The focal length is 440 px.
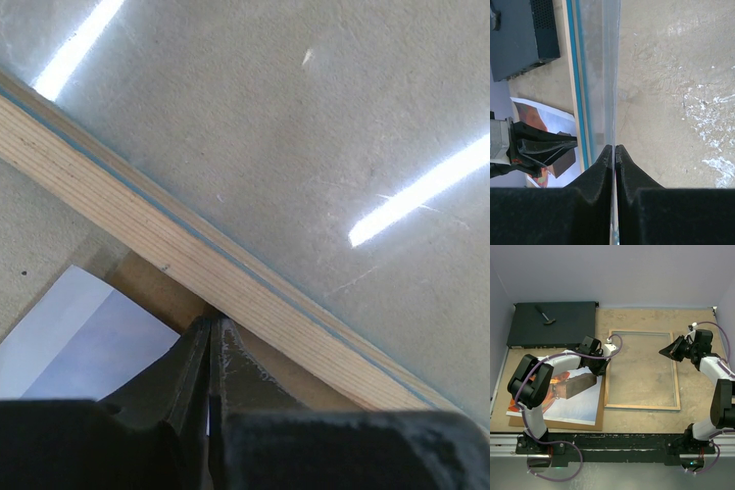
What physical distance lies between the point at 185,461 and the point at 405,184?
0.426 feet

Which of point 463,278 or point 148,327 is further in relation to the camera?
point 463,278

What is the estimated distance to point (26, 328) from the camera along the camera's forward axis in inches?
5.43

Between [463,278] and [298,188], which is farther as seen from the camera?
[463,278]

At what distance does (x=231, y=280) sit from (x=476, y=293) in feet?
0.348

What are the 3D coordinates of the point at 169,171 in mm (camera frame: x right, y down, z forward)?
(-25, -24, 143)

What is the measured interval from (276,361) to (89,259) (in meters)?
0.075

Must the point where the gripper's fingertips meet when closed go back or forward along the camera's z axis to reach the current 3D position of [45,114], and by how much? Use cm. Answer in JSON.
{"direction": "back", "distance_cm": 2.0}

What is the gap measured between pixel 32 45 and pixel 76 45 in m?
0.012

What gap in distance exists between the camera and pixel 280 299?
0.138 m

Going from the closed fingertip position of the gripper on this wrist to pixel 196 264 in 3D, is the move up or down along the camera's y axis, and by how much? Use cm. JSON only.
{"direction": "up", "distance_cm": 2.0}

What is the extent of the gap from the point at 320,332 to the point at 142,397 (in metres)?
0.078

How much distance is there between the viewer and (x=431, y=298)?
0.172m

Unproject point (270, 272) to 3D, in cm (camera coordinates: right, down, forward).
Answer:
(0.9, 1.0, 15.5)

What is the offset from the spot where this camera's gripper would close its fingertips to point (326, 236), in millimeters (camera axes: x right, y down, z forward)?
(40, -30, 11)

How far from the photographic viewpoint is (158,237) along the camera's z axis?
0.127 m

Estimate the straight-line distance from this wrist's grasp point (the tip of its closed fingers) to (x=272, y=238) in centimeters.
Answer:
3.6

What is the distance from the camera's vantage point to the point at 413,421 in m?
0.033

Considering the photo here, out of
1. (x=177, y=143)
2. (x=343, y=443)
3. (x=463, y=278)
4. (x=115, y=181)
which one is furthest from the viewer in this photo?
(x=463, y=278)

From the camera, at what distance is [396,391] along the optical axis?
0.155m

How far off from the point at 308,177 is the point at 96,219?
7.2 centimetres

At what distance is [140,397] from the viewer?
0.078m

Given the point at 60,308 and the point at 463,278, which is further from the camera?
the point at 463,278

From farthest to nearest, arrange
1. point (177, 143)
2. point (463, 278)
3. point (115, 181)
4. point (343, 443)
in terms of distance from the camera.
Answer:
1. point (463, 278)
2. point (177, 143)
3. point (115, 181)
4. point (343, 443)

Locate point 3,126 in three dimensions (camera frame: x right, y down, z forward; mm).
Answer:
(-63, -31, 112)

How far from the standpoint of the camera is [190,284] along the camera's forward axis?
0.132m

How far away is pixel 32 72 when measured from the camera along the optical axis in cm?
12.9
